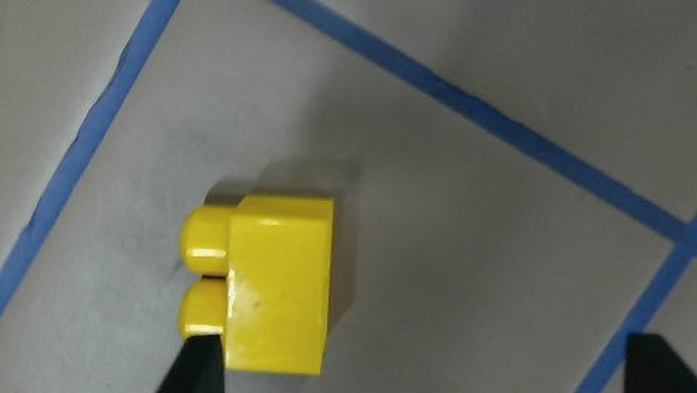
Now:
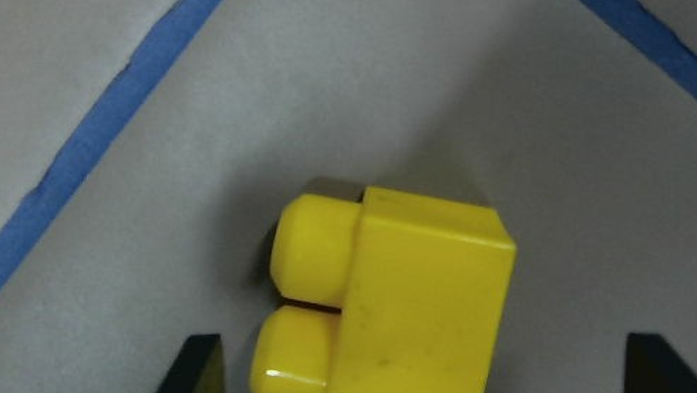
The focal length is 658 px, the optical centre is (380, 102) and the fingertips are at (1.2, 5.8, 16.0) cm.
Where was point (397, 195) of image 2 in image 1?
[260, 199]
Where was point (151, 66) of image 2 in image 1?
[92, 136]
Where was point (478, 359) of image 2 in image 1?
[317, 294]
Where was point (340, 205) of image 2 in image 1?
[220, 211]
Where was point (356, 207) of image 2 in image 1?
[230, 211]
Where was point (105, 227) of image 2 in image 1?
[78, 241]
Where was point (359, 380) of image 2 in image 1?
[242, 319]
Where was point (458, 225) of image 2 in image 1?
[294, 213]
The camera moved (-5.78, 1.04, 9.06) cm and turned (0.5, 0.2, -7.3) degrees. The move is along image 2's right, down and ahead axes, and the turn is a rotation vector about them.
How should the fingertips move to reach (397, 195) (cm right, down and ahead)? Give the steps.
In image 1: (260, 199)
Lens distortion: small
With the camera's turn undone = (260, 199) rotated by (-0.5, -0.2, 7.3) degrees = (246, 189)
Parallax in x = 246 - 397 = -151 px
Pixels from centre = 246 - 380 = -134 px
Depth = (focal length * move right - pixels from centre * move ahead) / parallax = (658 * (-5.78) - (-134) * 9.06) / (-151) = (-3803.24 - (-1214.04)) / (-151) = -2589.2 / (-151) = 17.1 cm
Right of the camera = (x - centre x) * depth / focal length = (397 - 380) * 17.1 / 658 = 0.4 cm
Down from the camera = (y - centre y) * depth / focal length = (195 - 102) * 17.1 / 658 = 2.4 cm
From the fingertips = (right, down, depth) - fingertips = (0.4, 2.4, 17.1) - (1.2, 5.8, 16.0) = (-0.8, -3.4, 1.1) cm
Between the fingers? no
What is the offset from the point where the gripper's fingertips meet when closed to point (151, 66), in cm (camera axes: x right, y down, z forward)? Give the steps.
In image 1: (92, 136)
Lens distortion: small
With the camera's turn undone = (92, 136) rotated by (-0.5, -0.2, 7.3) degrees = (87, 105)
Parallax in x = 87 - 151 = -64 px
Pixels from centre = 87 - 380 = -293 px
Depth = (focal length * move right - pixels from centre * move ahead) / parallax = (658 * (-5.78) - (-293) * 9.06) / (-64) = (-3803.24 - (-2654.58)) / (-64) = -1148.66 / (-64) = 17.9 cm
Right of the camera = (x - centre x) * depth / focal length = (151 - 380) * 17.9 / 658 = -6.2 cm
Down from the camera = (y - centre y) * depth / focal length = (66 - 102) * 17.9 / 658 = -1.0 cm
From the fingertips = (right, down, depth) - fingertips = (-6.2, -1.0, 17.9) - (1.2, 5.8, 16.0) = (-7.4, -6.8, 1.9) cm
Between the fingers? no
